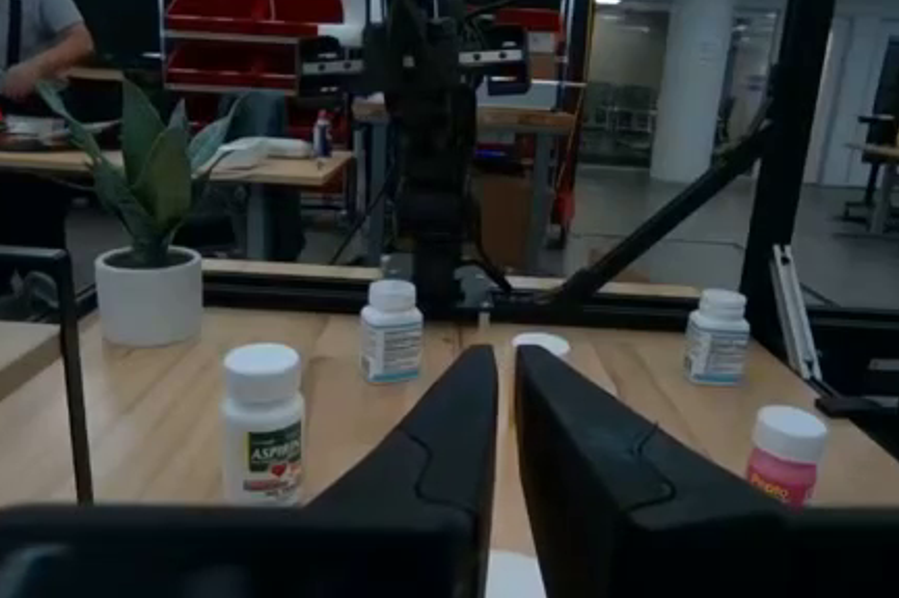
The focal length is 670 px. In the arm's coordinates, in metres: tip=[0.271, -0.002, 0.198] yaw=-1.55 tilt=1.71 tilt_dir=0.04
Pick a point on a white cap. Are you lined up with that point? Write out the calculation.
White cap: at (789, 430)
Spot straight below the gripper: below the picture
Offset right in the picture ≈ 0.191 m
Offset up in the picture ≈ 0.257 m
Picture right, in the arm's axes = (cos(yaw), sin(yaw)) = (cos(-1.55), sin(-1.55)) = (0.021, -1.000)
Picture up, in the arm's axes = (-sin(yaw), cos(yaw)) = (1.000, 0.021)
Move = offset right · picture right + offset up · picture up = 0.191 · (0.021, -1.000) + 0.257 · (1.000, 0.021) = (0.261, -0.186) m
New position = tip + move = (0.271, -0.002) + (0.261, -0.186) = (0.532, -0.188) m
Distance to move = √(0.261² + (-0.186)²) = 0.320 m
Lined up (within 0.02 m)? 0.320 ≥ 0.02, so no
